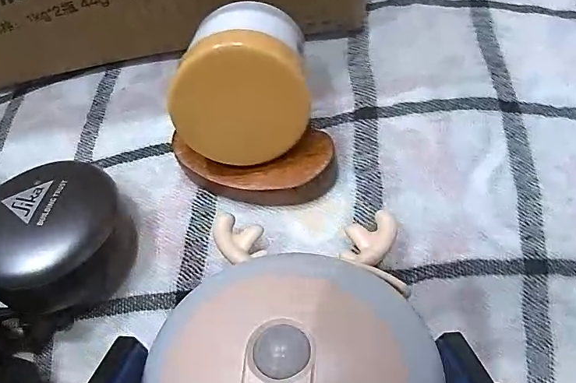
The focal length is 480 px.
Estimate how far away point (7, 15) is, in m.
0.152
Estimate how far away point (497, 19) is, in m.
0.170
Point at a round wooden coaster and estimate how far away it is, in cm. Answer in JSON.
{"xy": [303, 173], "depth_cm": 13.9}
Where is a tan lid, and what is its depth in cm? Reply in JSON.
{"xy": [238, 96], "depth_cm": 12.5}
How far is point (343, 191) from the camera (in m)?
0.146
